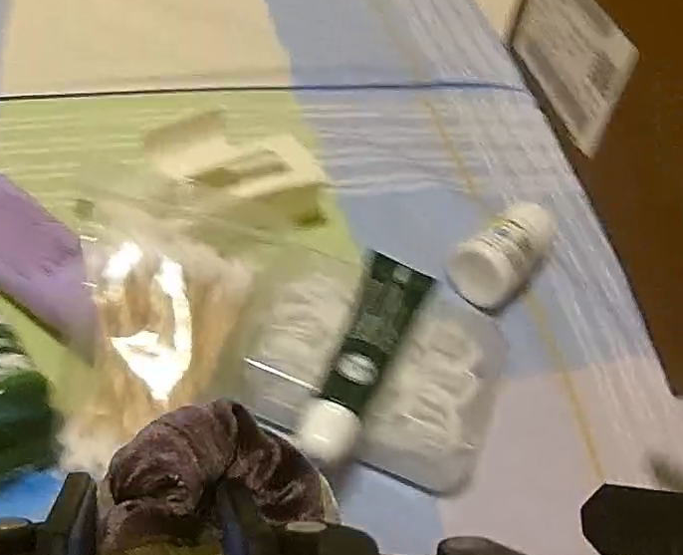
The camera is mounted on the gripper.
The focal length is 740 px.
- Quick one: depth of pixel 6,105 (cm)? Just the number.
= 32.4
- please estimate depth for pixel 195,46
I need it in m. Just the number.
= 0.378
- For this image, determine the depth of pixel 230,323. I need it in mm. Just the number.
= 232
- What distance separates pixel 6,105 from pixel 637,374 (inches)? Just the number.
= 12.4
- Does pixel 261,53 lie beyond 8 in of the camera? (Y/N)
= Y
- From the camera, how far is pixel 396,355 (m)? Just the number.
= 0.232
